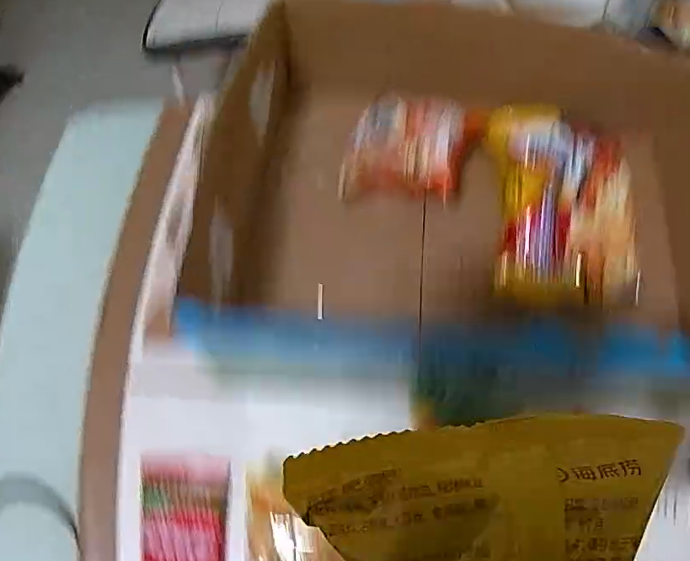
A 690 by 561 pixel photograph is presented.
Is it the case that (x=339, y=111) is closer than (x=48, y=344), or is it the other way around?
(x=48, y=344)

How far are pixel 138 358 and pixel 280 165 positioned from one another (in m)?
0.16

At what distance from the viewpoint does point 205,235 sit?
0.823 ft

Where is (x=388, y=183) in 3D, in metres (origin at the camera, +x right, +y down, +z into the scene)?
(0.027, -0.066, 0.347)

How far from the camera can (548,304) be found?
306mm

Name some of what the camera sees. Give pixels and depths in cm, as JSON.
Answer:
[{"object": "yellow packet", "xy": [489, 555], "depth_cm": 7.5}, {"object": "cardboard box", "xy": [275, 176], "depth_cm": 36.1}]

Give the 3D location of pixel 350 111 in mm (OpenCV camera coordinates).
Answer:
(-2, -131, 387)

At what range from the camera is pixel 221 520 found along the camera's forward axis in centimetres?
28.0

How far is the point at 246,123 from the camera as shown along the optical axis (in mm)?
301

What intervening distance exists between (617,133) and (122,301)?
40.2 cm

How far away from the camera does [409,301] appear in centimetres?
32.6

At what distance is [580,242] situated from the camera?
12.03 inches

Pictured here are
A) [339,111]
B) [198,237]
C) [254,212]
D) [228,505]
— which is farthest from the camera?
[339,111]

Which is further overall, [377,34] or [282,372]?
[377,34]

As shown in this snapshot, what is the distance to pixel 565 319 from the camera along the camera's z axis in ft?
1.04

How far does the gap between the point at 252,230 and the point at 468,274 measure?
0.14 metres

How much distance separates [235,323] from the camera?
216mm

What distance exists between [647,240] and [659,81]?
13.0cm
